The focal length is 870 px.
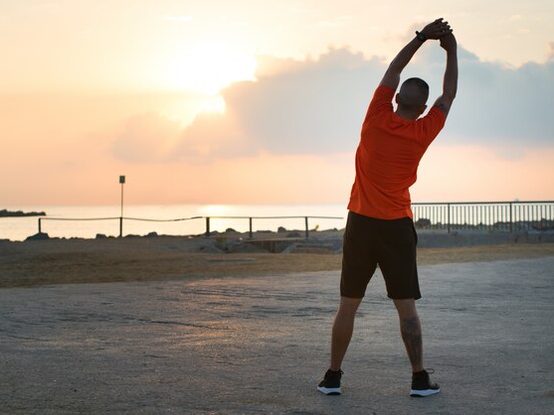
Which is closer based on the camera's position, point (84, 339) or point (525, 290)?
point (84, 339)

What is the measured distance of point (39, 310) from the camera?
10015mm

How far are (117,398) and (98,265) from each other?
15.3m

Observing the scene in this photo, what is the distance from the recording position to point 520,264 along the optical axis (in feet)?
55.9

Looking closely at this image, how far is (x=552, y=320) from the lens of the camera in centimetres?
879

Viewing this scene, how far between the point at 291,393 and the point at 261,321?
11.9 ft

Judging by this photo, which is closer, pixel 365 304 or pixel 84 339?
pixel 84 339

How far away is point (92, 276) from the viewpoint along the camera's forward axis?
17.2 meters

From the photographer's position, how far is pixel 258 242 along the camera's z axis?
3035cm

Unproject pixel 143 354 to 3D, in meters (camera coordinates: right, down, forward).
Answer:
(-1.03, 1.14, 6.73)

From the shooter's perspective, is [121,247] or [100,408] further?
[121,247]

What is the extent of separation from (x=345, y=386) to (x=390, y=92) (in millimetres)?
1865

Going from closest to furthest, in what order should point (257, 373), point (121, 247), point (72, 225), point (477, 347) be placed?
point (257, 373)
point (477, 347)
point (121, 247)
point (72, 225)

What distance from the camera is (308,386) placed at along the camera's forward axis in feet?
18.1

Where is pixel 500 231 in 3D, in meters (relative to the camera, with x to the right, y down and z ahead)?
(8.25, 0.90, 32.20)

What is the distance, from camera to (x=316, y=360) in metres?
6.48

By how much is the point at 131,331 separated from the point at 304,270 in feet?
30.6

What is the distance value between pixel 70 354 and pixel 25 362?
44cm

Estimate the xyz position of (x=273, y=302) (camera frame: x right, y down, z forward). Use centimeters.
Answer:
(-5, 118, 1080)

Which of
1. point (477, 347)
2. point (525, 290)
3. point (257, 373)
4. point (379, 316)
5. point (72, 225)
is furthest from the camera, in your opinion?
point (72, 225)

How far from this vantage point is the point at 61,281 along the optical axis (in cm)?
1633

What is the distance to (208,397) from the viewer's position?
5.16m

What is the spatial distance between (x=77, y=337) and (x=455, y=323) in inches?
145
